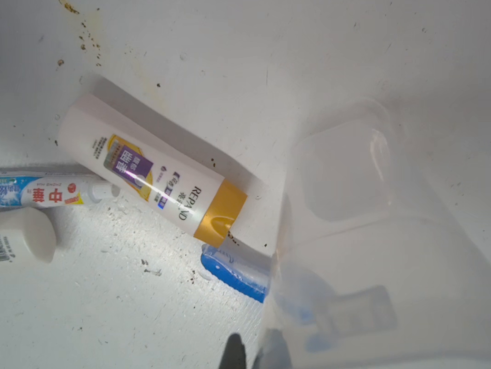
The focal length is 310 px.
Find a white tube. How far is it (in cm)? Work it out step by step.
Pixel: (107, 142)
Edge pixels: (64, 116), (232, 222)
Size in the image = sqrt((232 - 64)^2 + (222 - 116)^2) = 199 px
Physical size: about 12.1 cm
Depth = focal length * physical size / size in the image = 310 * 12.1 / 199 = 18.8 cm
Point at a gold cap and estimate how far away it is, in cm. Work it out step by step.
Pixel: (227, 203)
Edge pixels: (206, 242), (236, 186)
Size in the image = sqrt((236 - 206)^2 + (242 - 186)^2) = 64 px
Physical size: about 3.9 cm
Depth = focal length * physical size / size in the image = 310 * 3.9 / 64 = 18.9 cm
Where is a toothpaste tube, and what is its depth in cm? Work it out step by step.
Pixel: (6, 188)
Edge pixels: (45, 172), (47, 206)
Size in the image = sqrt((47 - 45)^2 + (206 - 172)^2) = 34 px
Physical size: about 2.3 cm
Depth = focal length * physical size / size in the image = 310 * 2.3 / 34 = 21.0 cm
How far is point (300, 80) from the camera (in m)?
0.195
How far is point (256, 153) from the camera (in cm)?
20.6
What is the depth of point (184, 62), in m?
0.198
